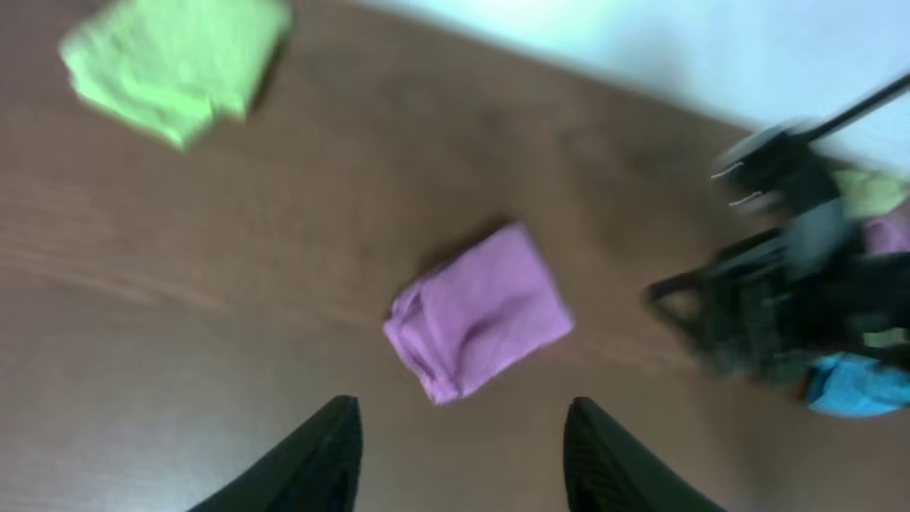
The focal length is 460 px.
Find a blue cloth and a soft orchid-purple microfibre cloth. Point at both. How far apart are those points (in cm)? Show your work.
Blue cloth: at (858, 388), depth ≈ 54.0 cm
Soft orchid-purple microfibre cloth: at (481, 312), depth ≈ 41.7 cm
Difference across the image ≈ 46.4 cm
Depth difference = 54.0 − 41.7 = 12.3 cm
Distance = √(difference across the image² + depth difference²) = √(46.4² + 12.3²) = 48.0 cm
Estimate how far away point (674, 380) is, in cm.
51.2
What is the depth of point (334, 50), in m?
0.47
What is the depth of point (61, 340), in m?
0.35
